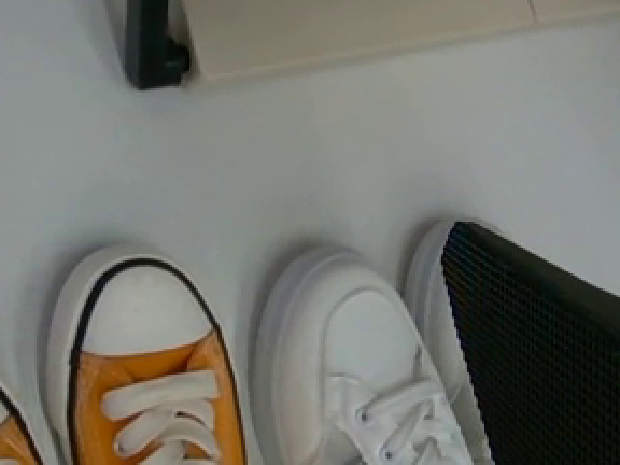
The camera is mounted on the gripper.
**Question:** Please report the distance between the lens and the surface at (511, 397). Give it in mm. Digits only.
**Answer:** 130

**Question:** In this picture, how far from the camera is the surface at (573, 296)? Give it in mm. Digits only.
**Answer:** 113

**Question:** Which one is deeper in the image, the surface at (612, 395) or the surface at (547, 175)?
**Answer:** surface at (547, 175)

